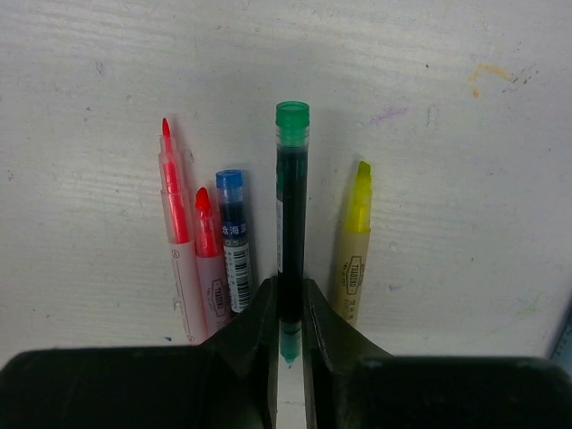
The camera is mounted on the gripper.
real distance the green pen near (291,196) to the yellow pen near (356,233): 0.03 meters.
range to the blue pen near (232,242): 0.14 meters.
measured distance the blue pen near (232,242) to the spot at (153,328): 0.06 meters.
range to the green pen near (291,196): 0.11 meters.
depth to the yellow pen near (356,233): 0.13 meters.
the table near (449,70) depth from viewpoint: 0.12 meters.
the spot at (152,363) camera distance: 0.03 meters.
